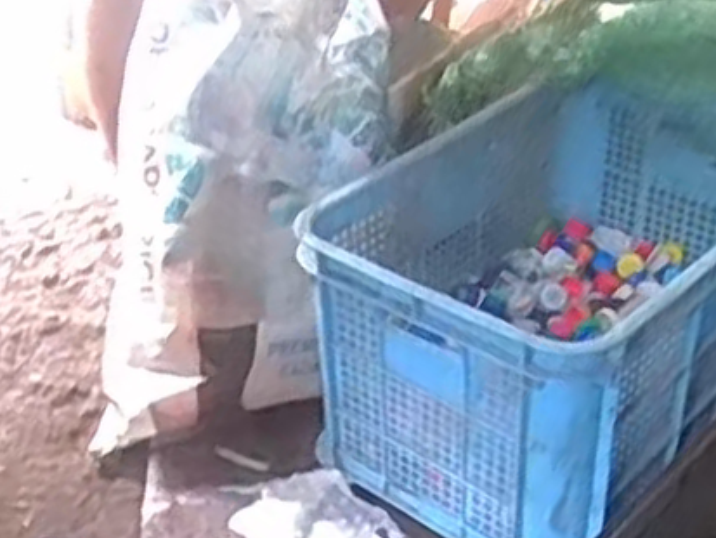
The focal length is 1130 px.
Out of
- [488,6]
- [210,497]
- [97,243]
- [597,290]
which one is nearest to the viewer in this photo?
[210,497]

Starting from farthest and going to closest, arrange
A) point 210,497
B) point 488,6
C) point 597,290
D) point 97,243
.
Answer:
point 488,6
point 97,243
point 597,290
point 210,497

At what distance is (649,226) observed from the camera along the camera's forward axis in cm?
141.9

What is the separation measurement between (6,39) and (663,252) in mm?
1442

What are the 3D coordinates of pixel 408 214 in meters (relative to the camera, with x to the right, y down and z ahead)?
(0.056, -0.061, 1.264)

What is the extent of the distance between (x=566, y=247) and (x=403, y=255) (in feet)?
0.93

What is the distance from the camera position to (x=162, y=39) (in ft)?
4.23

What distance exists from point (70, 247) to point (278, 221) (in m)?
0.59

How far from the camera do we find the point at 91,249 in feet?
5.49

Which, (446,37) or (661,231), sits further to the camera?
(446,37)

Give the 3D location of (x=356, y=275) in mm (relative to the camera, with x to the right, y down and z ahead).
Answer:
(-2, 6, 1058)

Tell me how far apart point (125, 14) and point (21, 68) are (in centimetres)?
89.4

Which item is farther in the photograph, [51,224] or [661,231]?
[51,224]

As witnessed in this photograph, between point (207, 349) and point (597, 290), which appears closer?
point (207, 349)

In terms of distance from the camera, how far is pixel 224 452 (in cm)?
127.6

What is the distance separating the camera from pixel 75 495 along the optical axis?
3.972 feet

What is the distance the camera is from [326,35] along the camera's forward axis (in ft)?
4.28

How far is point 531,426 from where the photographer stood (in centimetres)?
98.6

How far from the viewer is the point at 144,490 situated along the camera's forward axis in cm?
123.2

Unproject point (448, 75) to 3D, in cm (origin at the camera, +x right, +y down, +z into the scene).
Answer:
(12.1, -26.1, 154.1)

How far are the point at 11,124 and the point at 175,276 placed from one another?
0.92m

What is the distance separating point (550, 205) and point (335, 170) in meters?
0.33

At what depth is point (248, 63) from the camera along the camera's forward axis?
3.999 feet
